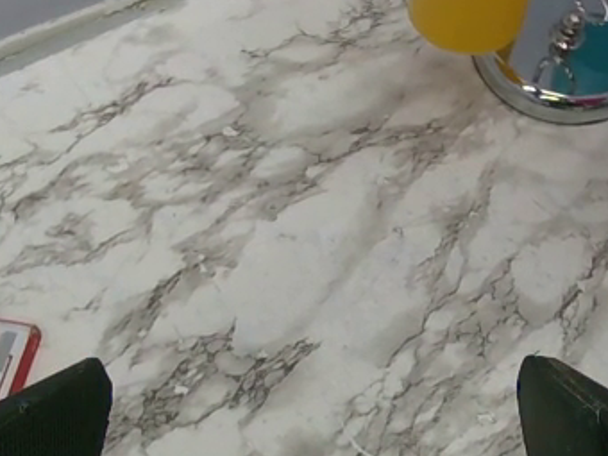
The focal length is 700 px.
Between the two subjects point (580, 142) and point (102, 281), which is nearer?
point (102, 281)

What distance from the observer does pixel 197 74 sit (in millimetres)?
576

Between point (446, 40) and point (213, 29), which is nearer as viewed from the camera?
point (446, 40)

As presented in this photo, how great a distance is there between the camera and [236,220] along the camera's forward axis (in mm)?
503

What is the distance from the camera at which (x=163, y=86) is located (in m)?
0.569

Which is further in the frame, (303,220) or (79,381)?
(303,220)

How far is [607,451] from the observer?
0.317 feet

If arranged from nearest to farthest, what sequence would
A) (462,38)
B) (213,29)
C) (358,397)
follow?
(358,397) → (462,38) → (213,29)

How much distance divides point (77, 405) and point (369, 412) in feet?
1.051

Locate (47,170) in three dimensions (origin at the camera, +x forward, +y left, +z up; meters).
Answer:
(0.526, 0.186, 0.041)

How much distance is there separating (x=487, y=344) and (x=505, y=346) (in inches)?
0.47

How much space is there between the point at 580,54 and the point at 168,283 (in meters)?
0.370

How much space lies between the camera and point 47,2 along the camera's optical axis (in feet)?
1.980

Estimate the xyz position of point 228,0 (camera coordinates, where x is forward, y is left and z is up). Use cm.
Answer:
(62.1, 6.4, 19.3)

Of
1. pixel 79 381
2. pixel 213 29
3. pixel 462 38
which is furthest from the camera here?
pixel 213 29

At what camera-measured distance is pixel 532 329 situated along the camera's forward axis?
457 millimetres

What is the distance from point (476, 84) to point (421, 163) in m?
0.094

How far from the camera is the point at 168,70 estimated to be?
57.8 cm

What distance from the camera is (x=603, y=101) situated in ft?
1.784

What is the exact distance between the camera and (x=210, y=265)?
1.590ft

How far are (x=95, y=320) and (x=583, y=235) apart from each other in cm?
34.4

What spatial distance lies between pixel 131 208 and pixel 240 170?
83mm

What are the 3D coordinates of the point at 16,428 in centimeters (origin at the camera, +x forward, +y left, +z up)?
(10.7, 4.4, -3.1)
